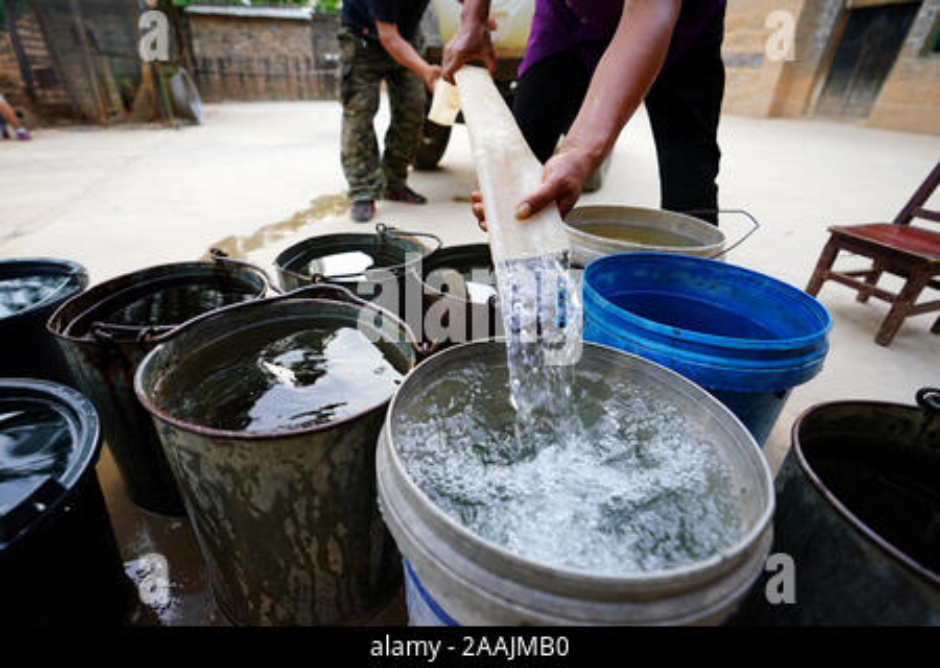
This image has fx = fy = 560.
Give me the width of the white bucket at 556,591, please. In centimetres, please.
About 26.9 centimetres

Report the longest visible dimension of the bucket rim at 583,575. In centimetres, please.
About 27.2 centimetres

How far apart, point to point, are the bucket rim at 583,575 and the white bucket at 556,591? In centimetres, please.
About 2.7 centimetres

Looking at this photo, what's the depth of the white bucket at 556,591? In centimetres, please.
About 38.4 centimetres

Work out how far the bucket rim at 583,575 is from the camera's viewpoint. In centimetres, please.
About 37.1 centimetres

